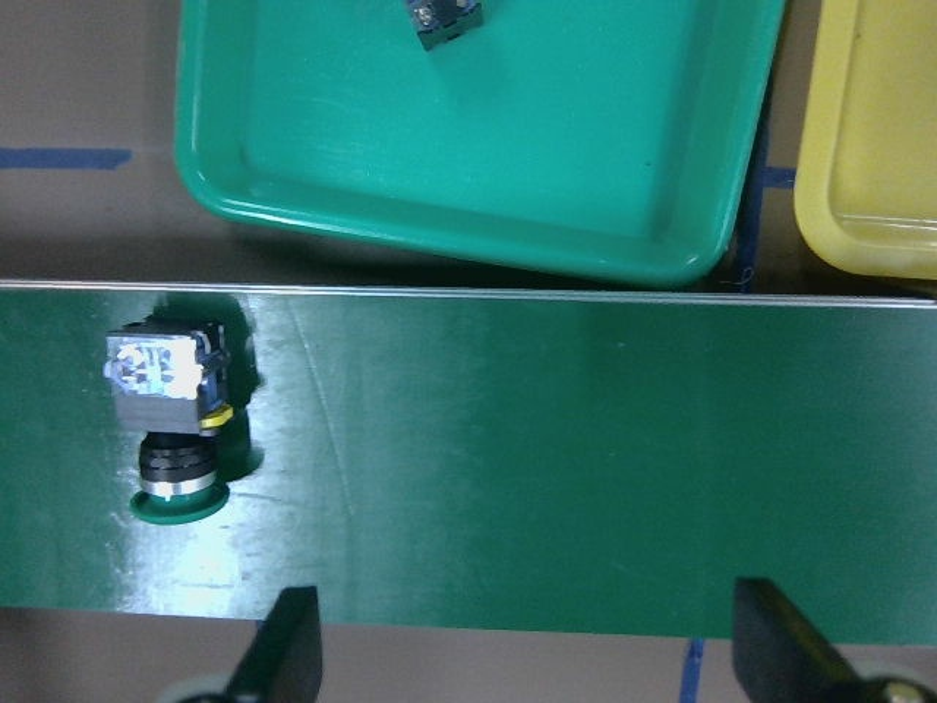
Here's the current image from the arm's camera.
Getting the fingertips onto the yellow tray at x=867, y=172 requires moving 170 mm right, 123 mm up and 169 mm forward.
With respect to the gripper tips, the lateral displacement of the teal tray at x=571, y=138 is 34 mm right.
In the wrist camera image, the vertical offset of the teal tray at x=571, y=138 from the gripper's pointing line is 139 mm up.
